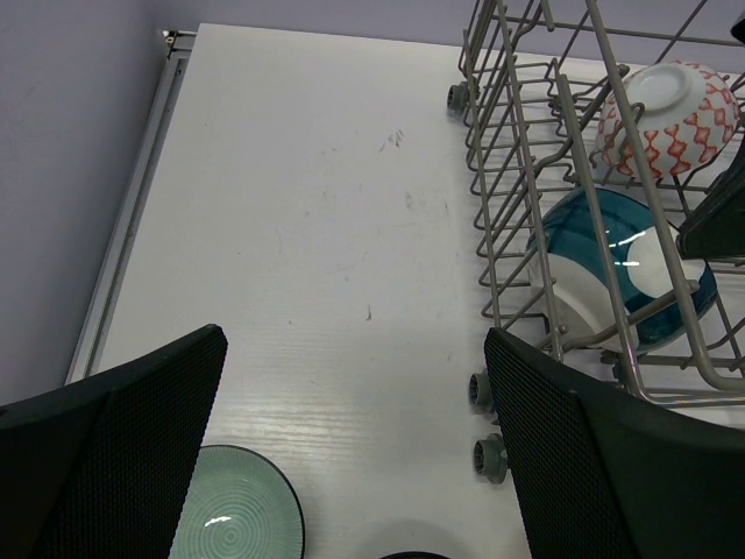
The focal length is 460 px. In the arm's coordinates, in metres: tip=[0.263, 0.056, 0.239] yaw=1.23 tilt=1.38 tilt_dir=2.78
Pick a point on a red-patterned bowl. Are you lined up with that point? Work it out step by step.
Red-patterned bowl: pixel (689, 121)
Where the gripper would land if it went straight down: (337, 448)
Error right in the picture ≈ 0.292 m
Error up in the picture ≈ 0.256 m
Picture right, in the arm's axes = (cos(yaw), sin(yaw)) = (cos(1.23), sin(1.23)) = (0.334, 0.942)
Picture up, in the arm's axes = (-sin(yaw), cos(yaw)) = (-0.942, 0.334)
Move = error right * picture right + error up * picture up = 0.292 * (0.334, 0.942) + 0.256 * (-0.942, 0.334) = (-0.144, 0.361) m
New position = tip + move = (0.263, 0.056) + (-0.144, 0.361) = (0.119, 0.417) m
Length of the move = sqrt((-0.144)^2 + 0.361^2) = 0.389 m
Lined up (within 0.02 m)? 0.389 >= 0.02, so no
